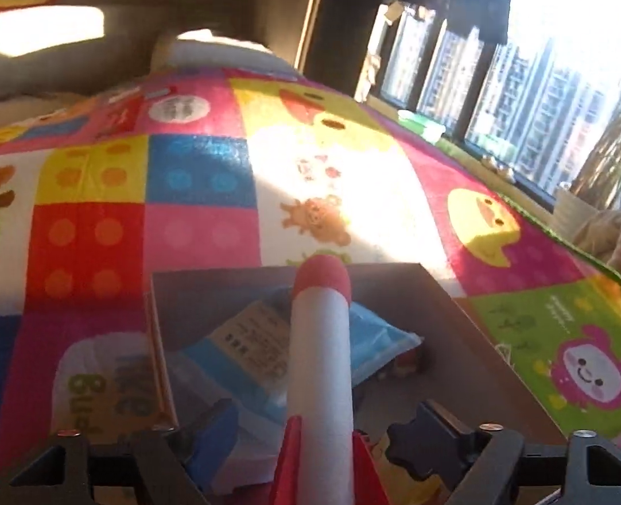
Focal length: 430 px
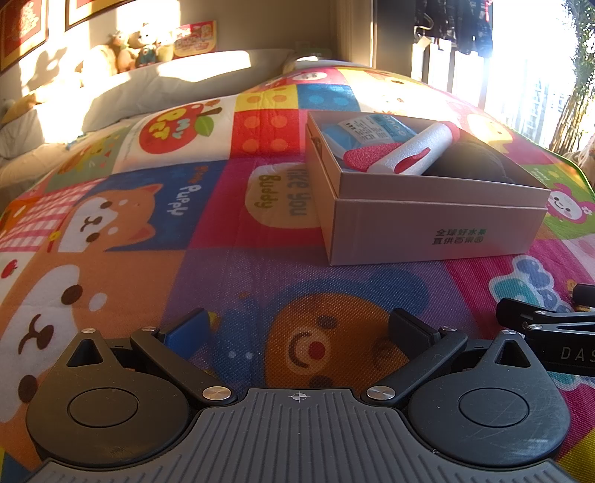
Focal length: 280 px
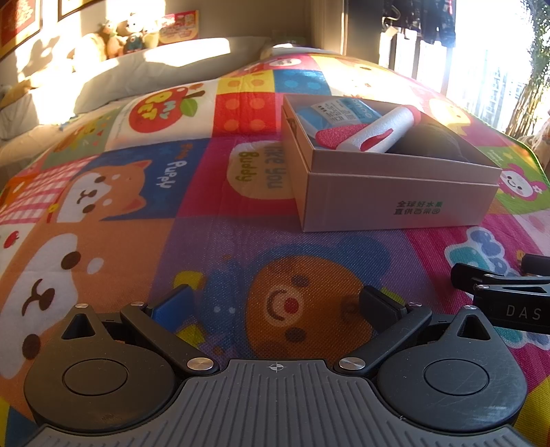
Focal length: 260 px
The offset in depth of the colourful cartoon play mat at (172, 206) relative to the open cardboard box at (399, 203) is 1.7 inches.
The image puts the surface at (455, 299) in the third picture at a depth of 5.8 inches.
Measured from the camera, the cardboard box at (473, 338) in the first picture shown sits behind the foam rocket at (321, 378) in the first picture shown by 4.3 inches.
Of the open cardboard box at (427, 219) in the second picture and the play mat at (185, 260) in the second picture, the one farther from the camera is the play mat.
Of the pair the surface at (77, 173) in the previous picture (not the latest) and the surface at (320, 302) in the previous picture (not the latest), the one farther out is the surface at (77, 173) in the previous picture (not the latest).
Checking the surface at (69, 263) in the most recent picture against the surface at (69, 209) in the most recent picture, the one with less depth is the surface at (69, 263) in the most recent picture.
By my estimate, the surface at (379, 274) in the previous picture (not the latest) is 7.2 inches from the camera.
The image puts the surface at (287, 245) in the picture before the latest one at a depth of 8.2 inches.
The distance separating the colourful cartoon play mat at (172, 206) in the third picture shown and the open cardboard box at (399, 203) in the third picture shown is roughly 7.8 inches.
